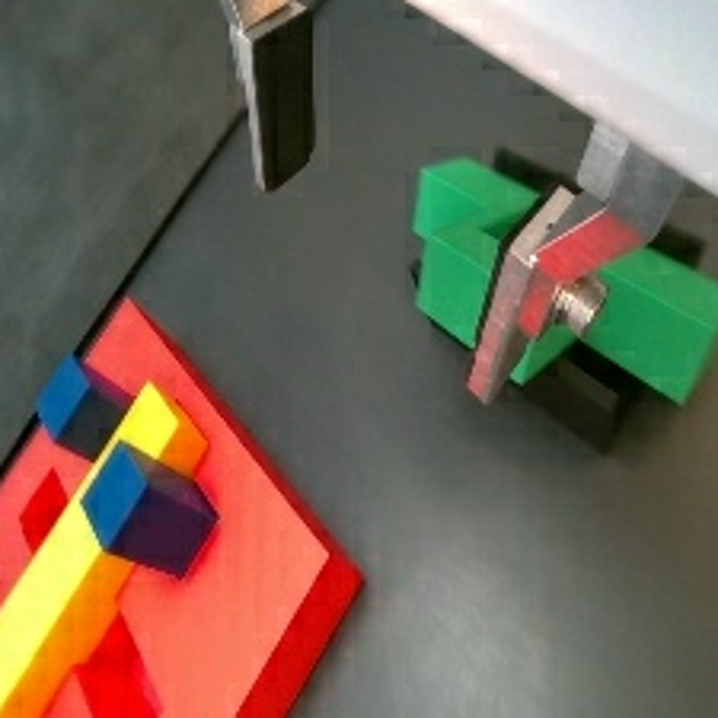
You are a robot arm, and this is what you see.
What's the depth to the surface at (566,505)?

26 centimetres

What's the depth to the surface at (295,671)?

26 centimetres

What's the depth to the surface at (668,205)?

9 centimetres

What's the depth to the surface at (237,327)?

39 centimetres

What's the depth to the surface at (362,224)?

38 centimetres

